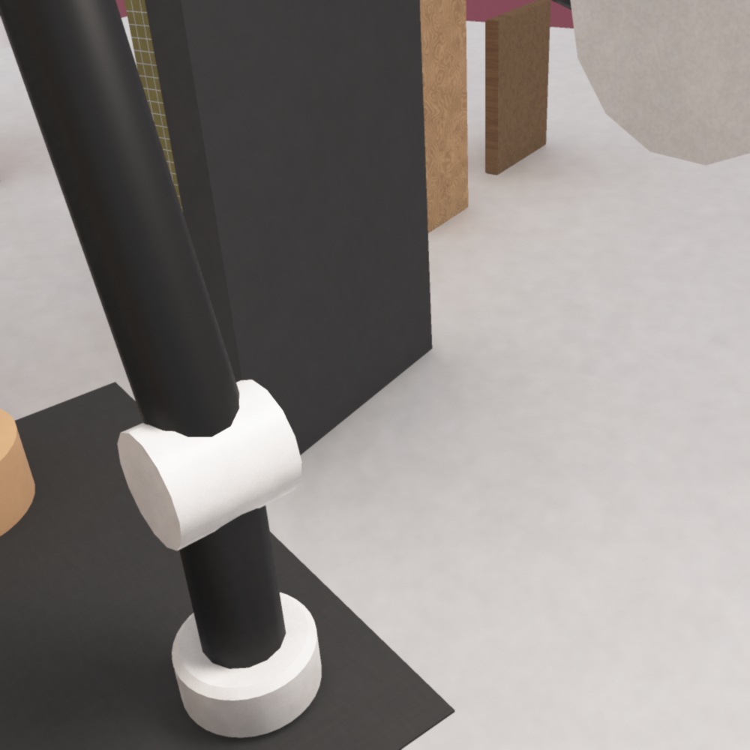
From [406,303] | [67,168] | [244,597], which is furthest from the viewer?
[406,303]

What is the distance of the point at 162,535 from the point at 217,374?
77mm

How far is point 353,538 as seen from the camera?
5.041 feet

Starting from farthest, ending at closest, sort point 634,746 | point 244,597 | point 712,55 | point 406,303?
point 406,303, point 634,746, point 244,597, point 712,55

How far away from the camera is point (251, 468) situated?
15.51 inches

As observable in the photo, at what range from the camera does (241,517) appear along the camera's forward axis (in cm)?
40.8

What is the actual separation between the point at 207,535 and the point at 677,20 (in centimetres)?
30.1

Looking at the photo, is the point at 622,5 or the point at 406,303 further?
the point at 406,303

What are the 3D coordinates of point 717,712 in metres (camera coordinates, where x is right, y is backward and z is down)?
(0.442, -1.206, 0.435)

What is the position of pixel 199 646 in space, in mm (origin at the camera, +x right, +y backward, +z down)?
(-88, -465, 135)

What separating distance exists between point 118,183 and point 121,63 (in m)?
0.045

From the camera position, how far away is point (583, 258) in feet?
7.855

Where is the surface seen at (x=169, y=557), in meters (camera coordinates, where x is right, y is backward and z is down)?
(-0.127, -0.574, 0.112)

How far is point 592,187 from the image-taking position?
9.225ft

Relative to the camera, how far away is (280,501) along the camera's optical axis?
1.630 m

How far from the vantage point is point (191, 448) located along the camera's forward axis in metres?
0.383

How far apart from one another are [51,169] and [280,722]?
3.164 m

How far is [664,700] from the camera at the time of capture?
1227 millimetres

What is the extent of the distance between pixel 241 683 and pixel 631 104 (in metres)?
0.349

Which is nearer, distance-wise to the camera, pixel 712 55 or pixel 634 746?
pixel 712 55

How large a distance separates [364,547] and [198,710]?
1.069 metres

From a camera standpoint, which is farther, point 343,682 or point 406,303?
point 406,303

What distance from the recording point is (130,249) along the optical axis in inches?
14.32
